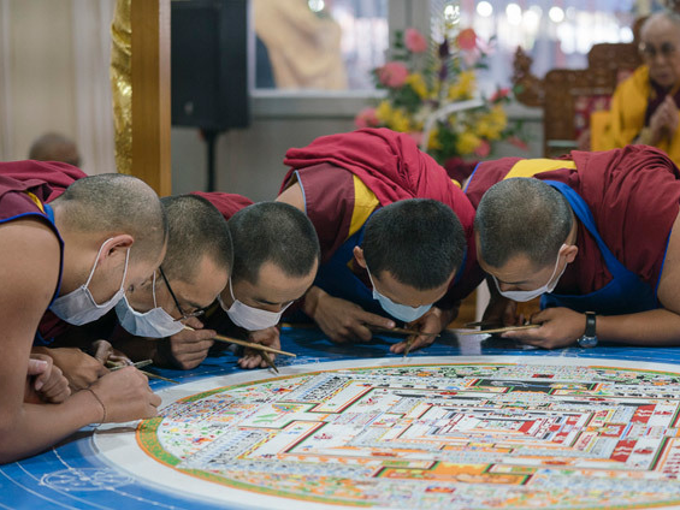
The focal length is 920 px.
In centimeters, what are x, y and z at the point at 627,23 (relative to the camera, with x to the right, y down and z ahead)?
(209, -169, 662)

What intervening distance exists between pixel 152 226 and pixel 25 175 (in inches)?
26.8

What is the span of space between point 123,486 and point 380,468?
0.43 meters

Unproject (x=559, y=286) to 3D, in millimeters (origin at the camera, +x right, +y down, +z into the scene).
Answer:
(689, 100, 2868)

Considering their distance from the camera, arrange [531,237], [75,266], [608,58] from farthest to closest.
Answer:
[608,58], [531,237], [75,266]

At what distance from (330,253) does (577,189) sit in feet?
2.59

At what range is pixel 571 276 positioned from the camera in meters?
2.79

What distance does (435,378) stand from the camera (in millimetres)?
2327

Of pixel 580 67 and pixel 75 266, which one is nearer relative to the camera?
pixel 75 266

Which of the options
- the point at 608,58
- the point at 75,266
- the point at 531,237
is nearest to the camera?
the point at 75,266

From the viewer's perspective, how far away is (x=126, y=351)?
2498mm

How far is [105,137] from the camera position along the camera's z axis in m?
6.72

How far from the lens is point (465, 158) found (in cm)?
619

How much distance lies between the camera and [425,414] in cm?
195

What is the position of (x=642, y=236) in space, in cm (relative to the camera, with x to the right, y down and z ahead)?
(87, -5, 262)

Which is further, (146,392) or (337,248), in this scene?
(337,248)

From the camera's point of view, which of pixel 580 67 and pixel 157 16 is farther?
pixel 580 67

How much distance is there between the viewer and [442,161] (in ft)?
19.2

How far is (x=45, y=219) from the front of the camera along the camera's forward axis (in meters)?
1.70

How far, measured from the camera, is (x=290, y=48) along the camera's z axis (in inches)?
275

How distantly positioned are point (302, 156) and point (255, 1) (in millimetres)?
4221

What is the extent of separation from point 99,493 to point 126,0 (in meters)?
1.93

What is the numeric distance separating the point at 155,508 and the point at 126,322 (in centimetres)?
95
